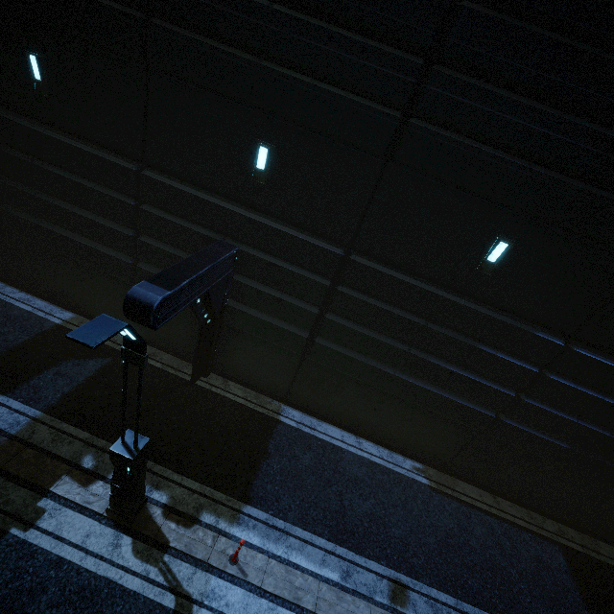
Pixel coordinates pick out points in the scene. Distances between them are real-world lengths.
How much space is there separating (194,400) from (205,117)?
26.2 ft

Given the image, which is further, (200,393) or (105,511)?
(200,393)

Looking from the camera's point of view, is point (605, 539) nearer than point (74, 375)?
No

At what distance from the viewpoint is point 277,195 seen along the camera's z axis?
308 inches

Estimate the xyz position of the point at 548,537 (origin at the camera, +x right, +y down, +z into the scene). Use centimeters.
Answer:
(772, 738, 982)

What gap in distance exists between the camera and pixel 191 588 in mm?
6176

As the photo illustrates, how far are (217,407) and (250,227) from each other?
18.9 feet

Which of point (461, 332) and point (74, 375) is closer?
point (461, 332)

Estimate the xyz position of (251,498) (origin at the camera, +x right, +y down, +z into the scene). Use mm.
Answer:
(-1426, 4949, 7938)

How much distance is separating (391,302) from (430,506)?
649cm

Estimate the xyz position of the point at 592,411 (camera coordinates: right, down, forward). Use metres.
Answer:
(7.71, 2.81, 8.29)

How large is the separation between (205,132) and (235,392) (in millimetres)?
7833

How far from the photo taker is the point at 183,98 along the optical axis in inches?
288

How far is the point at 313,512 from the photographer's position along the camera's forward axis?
26.7 ft

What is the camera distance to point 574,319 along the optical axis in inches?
298

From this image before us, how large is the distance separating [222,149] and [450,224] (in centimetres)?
585

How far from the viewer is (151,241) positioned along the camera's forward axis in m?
9.09

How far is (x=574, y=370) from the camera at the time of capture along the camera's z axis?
791 centimetres

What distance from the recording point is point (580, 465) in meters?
9.15

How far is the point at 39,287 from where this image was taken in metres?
11.2

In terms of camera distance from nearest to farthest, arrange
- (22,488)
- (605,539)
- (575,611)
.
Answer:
(22,488) < (575,611) < (605,539)

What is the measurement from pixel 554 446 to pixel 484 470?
2314 millimetres

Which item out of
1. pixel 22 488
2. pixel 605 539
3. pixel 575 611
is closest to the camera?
pixel 22 488
